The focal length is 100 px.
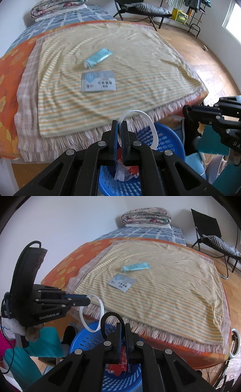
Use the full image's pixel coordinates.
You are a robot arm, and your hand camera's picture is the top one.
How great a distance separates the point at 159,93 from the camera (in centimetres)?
24.6

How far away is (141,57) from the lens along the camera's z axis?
307 mm

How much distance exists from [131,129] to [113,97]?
0.252ft

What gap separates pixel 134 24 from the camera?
18.65 inches

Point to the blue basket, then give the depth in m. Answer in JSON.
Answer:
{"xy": [169, 142], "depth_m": 0.271}

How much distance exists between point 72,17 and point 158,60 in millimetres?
836

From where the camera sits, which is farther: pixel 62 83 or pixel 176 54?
pixel 176 54

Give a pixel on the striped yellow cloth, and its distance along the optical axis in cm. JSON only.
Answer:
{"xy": [134, 68], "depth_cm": 27.2}

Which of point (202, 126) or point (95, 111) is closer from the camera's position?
point (95, 111)

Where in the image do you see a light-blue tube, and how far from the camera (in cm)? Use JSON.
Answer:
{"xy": [98, 57], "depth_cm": 26.3}

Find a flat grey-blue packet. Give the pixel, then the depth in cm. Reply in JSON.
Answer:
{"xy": [98, 84], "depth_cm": 22.4}

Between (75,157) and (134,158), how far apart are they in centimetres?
4.4

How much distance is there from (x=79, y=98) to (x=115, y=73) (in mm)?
108

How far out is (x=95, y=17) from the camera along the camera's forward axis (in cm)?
59.2

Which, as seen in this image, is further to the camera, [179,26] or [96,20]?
[179,26]

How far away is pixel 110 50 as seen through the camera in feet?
0.989

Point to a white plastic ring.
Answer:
[150,122]

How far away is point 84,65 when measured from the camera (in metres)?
0.239

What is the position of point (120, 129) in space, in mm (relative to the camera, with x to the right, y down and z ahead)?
(0, 37, 115)

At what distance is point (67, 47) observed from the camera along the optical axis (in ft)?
0.927

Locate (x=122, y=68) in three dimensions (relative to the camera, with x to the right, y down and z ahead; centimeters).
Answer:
(0.5, -7.9, 26.4)

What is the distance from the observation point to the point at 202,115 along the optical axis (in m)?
0.104
